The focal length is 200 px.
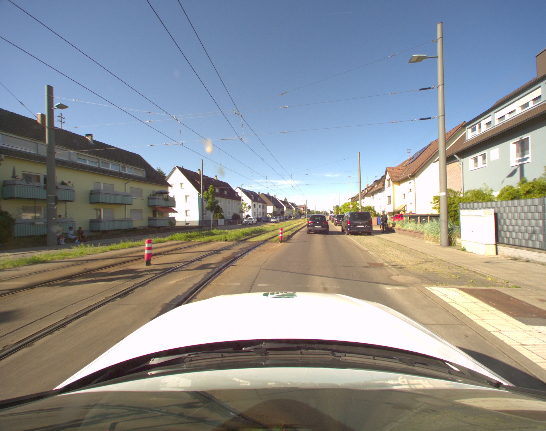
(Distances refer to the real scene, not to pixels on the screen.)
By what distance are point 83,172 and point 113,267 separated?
21.0 metres

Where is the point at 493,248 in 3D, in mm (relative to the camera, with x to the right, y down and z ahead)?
(7482, 1179, 7056)

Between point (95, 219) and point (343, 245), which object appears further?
point (95, 219)

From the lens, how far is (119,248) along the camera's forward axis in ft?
33.1

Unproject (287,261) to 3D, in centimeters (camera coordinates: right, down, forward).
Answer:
(36, 157, 691)

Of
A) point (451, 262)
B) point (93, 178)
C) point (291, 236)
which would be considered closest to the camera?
point (451, 262)

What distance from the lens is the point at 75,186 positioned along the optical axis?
19.8 meters

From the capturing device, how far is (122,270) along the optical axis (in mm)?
5913

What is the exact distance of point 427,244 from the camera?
992 centimetres

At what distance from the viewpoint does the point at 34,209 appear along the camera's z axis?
16992mm

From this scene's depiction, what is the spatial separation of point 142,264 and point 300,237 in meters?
10.1

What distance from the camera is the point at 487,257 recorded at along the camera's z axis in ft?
22.2

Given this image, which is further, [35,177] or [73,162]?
[73,162]

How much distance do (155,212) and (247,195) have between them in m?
43.0

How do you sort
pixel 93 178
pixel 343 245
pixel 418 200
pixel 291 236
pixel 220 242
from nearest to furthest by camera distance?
pixel 343 245 < pixel 220 242 < pixel 291 236 < pixel 93 178 < pixel 418 200

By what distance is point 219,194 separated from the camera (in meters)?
48.4

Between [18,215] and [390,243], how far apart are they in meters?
26.6

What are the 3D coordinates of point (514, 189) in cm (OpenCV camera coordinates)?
(1165, -119, 1001)

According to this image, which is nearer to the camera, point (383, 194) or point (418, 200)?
point (418, 200)

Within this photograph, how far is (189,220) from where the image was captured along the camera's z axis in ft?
131

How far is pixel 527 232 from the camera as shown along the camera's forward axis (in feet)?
19.6

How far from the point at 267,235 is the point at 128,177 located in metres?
21.0

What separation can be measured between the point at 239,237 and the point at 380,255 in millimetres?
8260
